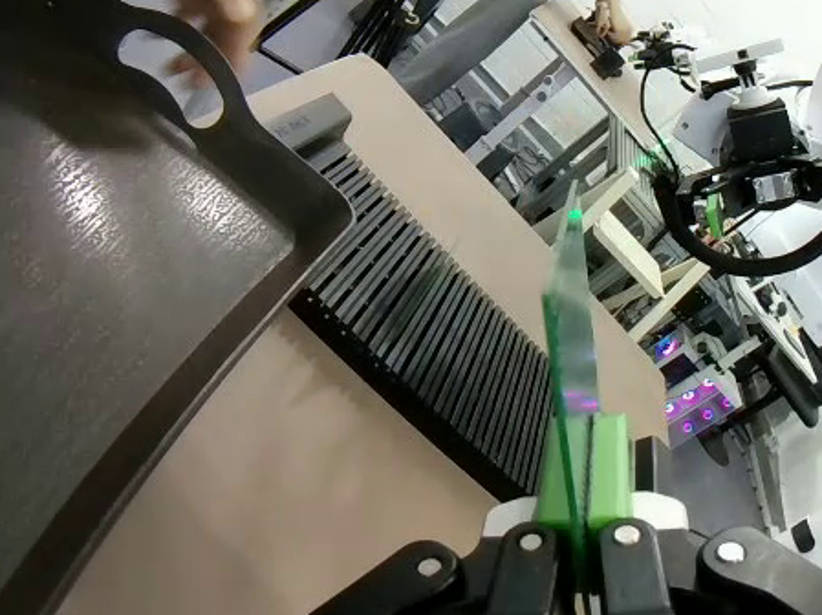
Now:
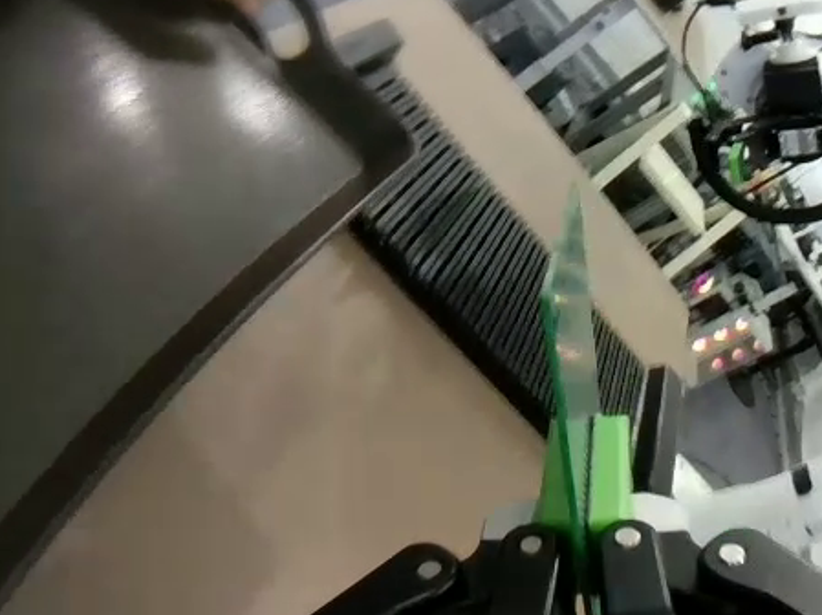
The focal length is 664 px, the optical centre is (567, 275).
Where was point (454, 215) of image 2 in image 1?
[418, 298]
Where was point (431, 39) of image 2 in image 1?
[378, 113]
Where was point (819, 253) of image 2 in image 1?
[778, 303]
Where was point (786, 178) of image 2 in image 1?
[740, 231]
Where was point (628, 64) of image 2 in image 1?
[571, 134]
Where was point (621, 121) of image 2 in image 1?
[568, 192]
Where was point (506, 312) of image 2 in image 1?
[482, 398]
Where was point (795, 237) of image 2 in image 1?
[753, 289]
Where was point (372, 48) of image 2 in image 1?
[319, 125]
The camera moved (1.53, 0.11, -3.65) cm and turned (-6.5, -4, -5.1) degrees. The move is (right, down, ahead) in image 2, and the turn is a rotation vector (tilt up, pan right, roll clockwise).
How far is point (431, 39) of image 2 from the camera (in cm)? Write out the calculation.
Same point in image 1: (378, 113)
Lens distortion: too large to triangulate
Depth by eye ≈ 70.6 cm
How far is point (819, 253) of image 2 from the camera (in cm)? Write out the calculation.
Same point in image 1: (778, 303)
Lens distortion: too large to triangulate
Depth by eye ≈ 262.6 cm
